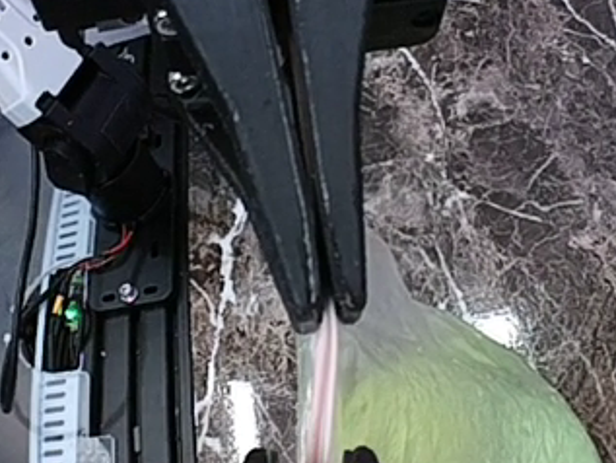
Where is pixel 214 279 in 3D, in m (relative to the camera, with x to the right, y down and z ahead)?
(-0.068, 0.035, 0.483)

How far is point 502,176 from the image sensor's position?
1.543 ft

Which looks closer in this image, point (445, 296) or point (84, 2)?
point (84, 2)

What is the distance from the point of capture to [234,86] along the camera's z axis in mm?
102

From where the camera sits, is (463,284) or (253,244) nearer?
(463,284)

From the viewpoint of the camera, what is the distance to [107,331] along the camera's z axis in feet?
1.573

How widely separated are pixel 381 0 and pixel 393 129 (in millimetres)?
370

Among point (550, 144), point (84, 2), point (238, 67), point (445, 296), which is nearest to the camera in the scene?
point (238, 67)

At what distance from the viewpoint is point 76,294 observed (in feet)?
1.640

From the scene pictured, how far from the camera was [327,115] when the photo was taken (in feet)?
0.340

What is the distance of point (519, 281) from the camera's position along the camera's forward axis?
1.397 ft

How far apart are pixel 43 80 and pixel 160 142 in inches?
6.94

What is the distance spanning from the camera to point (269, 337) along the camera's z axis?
0.449 m

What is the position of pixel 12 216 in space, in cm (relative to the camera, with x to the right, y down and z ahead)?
(-26.6, -0.8, 56.2)

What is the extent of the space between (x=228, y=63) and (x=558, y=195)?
1.306 feet

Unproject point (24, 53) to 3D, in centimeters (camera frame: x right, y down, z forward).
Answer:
(-18.0, -10.8, 38.3)

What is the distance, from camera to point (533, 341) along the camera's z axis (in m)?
0.403

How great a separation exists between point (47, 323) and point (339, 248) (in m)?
0.447

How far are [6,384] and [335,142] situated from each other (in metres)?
0.450

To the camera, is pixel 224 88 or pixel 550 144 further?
pixel 550 144

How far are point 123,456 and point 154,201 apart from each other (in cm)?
19.7

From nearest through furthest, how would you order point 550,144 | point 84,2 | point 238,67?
1. point 238,67
2. point 84,2
3. point 550,144

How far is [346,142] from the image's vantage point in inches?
4.11
